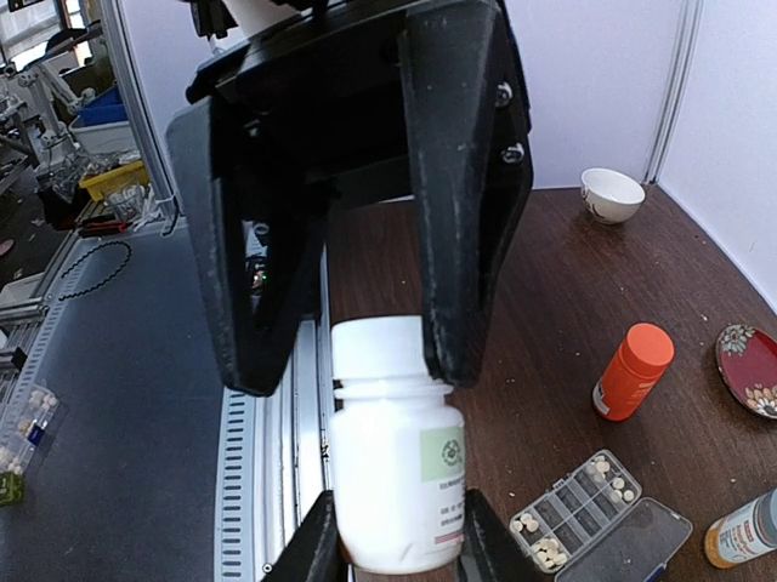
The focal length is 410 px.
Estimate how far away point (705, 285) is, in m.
0.532
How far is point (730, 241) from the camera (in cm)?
59.6
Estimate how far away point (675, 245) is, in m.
0.604
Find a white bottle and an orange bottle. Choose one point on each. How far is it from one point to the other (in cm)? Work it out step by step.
White bottle: at (395, 433), depth ≈ 7.1 cm
Orange bottle: at (644, 357), depth ≈ 32.4 cm
Gap in the image plane ≈ 23.0 cm
Depth gap = 32.4 − 7.1 = 25.3 cm
Total distance = √(gap in the image plane² + depth gap²) = √(23.0² + 25.3²) = 34.2 cm
